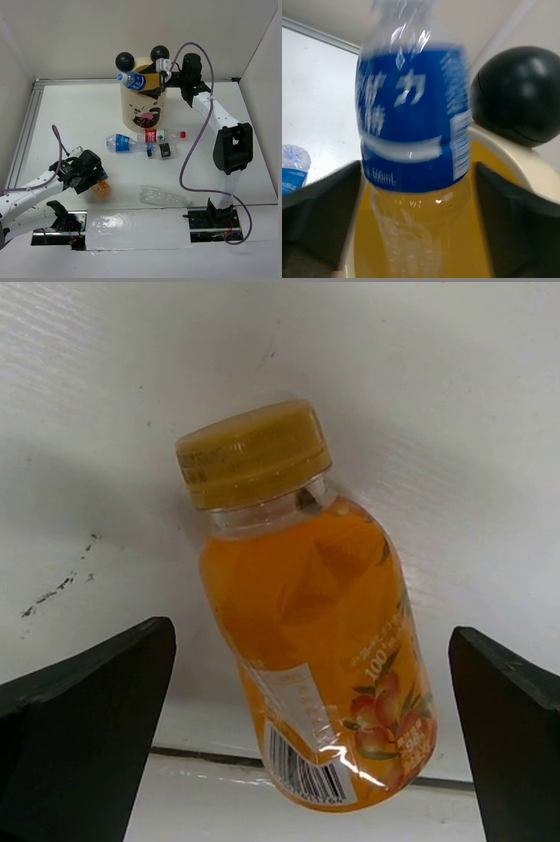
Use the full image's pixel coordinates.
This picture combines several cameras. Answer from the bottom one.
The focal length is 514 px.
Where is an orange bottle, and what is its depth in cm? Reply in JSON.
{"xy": [304, 636], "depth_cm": 13.2}
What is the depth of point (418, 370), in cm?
16.3
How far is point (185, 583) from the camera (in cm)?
18.0
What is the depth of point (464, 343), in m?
0.16
